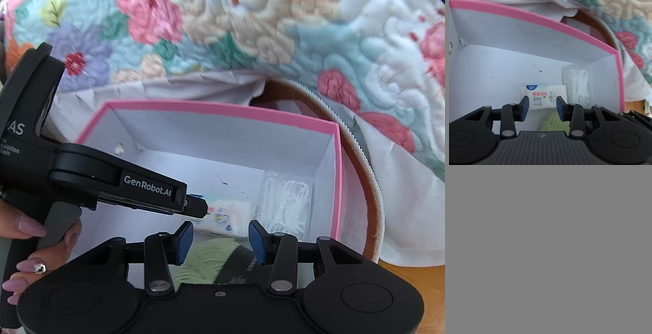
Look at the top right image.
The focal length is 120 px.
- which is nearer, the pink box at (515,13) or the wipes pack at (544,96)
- the pink box
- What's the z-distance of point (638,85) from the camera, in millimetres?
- approx. 244 millimetres
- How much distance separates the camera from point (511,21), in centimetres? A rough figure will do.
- approx. 12 centimetres
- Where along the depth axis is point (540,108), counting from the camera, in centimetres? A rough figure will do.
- approx. 20 centimetres
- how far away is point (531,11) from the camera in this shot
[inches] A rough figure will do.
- approx. 8 inches
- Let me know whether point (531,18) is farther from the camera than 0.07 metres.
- yep
